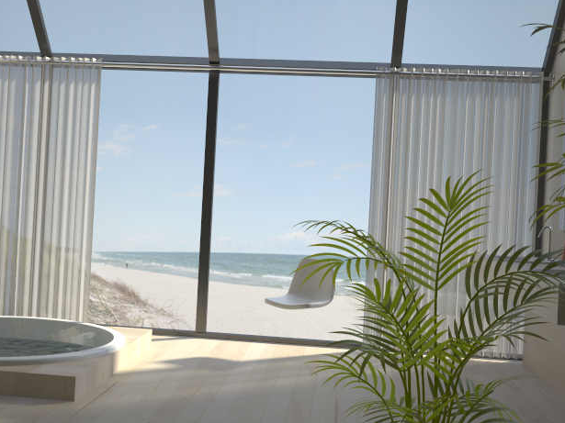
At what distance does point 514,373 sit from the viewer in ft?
18.1

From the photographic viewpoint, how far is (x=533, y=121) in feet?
19.6

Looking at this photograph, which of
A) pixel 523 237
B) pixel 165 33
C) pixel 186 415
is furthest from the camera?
pixel 165 33

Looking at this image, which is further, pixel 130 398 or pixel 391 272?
pixel 391 272

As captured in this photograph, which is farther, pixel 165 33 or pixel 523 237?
pixel 165 33

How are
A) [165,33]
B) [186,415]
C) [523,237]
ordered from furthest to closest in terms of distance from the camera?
[165,33]
[523,237]
[186,415]

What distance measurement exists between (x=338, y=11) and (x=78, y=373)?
43.9ft

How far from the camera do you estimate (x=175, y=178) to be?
641 inches

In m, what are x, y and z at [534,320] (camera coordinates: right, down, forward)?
(1.69, 0.74, 5.58)

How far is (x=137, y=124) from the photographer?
16.1 m

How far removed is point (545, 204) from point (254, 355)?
2372 mm

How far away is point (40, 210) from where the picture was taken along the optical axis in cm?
624

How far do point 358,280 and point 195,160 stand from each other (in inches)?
160

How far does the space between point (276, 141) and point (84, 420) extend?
42.6 ft

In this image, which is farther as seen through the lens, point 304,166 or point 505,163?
point 304,166

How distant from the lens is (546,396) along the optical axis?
4.87m

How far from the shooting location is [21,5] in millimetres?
15016

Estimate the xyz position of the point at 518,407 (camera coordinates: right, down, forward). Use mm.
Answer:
(1292, 1078, 4542)

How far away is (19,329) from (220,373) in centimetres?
164

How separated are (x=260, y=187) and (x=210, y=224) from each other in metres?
10.3

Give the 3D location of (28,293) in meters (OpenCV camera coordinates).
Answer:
(-1.97, 0.64, 6.26)

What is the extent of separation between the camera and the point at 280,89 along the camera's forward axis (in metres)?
16.5

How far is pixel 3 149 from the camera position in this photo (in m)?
6.25
